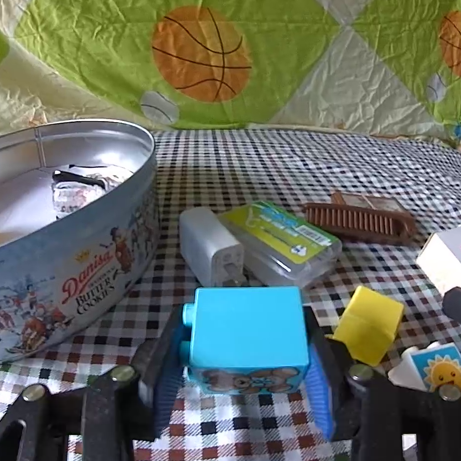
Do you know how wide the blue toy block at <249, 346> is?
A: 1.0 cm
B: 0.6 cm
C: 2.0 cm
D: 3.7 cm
D
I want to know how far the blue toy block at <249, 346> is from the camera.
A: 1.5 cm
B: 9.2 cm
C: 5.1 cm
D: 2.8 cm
B
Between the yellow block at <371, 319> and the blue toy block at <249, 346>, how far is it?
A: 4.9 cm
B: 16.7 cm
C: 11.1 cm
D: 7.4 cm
D
